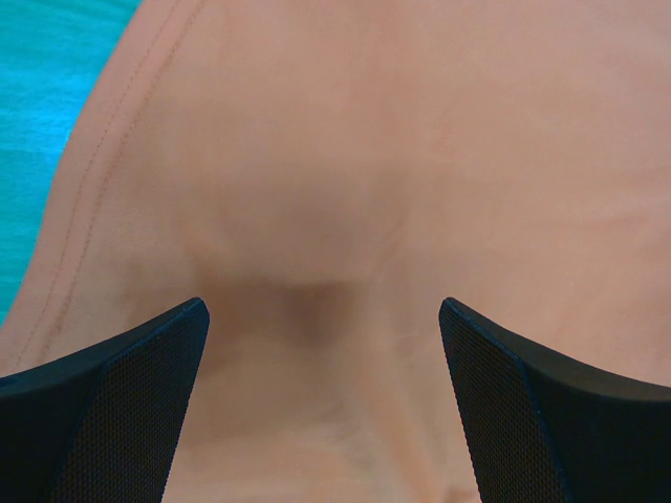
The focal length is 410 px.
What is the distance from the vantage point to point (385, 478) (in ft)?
0.687

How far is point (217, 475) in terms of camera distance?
19.0 centimetres

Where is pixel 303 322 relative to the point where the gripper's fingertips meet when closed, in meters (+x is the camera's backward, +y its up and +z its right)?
(-0.037, -0.011, -0.009)

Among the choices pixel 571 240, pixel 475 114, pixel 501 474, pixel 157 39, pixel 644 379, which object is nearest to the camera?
pixel 501 474

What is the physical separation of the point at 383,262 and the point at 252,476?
0.119 meters

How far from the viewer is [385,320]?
0.195 metres

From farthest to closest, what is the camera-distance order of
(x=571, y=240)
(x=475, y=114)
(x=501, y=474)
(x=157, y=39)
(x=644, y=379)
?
(x=644, y=379) → (x=571, y=240) → (x=475, y=114) → (x=157, y=39) → (x=501, y=474)

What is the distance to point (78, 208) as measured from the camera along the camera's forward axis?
15.9 cm

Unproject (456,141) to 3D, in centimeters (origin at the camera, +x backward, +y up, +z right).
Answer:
(-18.8, 5.3, 5.4)

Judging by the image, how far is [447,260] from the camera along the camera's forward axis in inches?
7.74

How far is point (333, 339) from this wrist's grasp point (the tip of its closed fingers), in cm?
4.6

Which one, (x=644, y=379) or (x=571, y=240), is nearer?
(x=571, y=240)

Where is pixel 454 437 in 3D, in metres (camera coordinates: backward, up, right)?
(-0.214, -0.095, 0.061)

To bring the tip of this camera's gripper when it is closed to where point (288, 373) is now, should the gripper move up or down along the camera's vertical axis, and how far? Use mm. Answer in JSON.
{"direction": "down", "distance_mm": 35}

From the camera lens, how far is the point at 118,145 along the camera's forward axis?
0.519 feet

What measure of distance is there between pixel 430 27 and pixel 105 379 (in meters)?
0.178

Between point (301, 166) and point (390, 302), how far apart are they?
0.245 ft

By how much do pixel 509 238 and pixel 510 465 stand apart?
0.438 ft

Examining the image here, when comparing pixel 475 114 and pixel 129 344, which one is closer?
pixel 129 344

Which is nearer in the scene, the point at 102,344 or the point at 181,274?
the point at 102,344

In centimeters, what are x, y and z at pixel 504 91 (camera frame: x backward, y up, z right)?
(-18.9, 7.6, 7.7)

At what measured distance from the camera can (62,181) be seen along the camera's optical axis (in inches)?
6.15

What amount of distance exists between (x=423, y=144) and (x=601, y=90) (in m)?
0.097

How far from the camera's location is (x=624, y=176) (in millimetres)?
211

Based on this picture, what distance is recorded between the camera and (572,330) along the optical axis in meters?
0.220

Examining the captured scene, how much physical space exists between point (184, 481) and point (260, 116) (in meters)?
0.166

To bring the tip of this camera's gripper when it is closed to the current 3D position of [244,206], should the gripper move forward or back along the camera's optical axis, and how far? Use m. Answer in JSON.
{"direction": "forward", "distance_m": 0.023}
